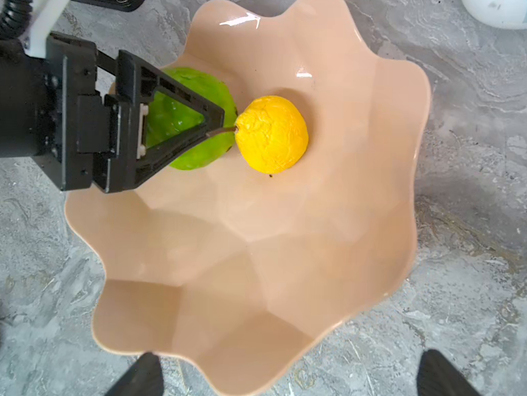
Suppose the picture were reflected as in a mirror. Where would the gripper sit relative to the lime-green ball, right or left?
Left
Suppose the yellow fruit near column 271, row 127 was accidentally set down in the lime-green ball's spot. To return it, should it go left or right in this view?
Right
